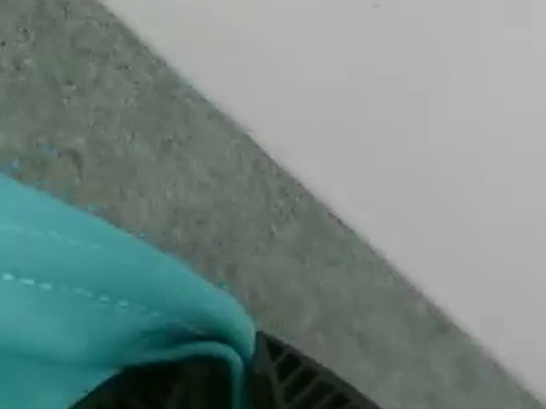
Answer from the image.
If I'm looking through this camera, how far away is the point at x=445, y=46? roughly 15.8 in
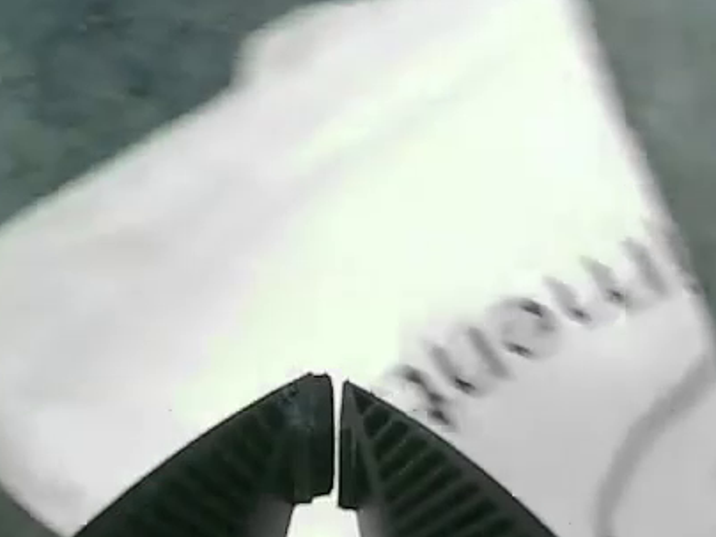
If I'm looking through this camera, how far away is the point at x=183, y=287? roughly 7.4 in
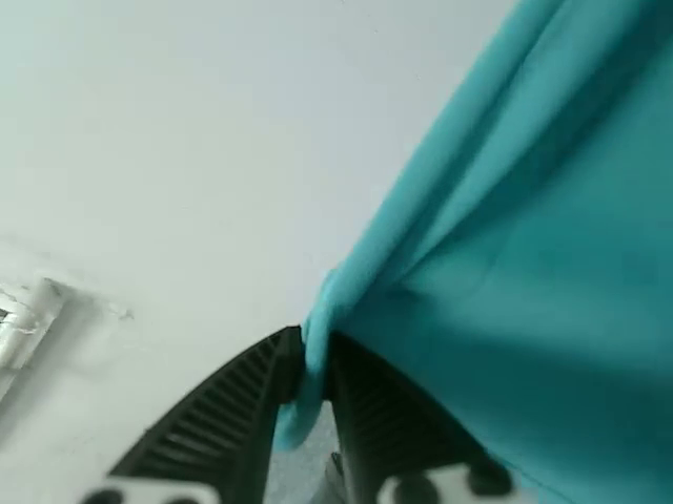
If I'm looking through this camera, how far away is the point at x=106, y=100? roughly 15.7 in
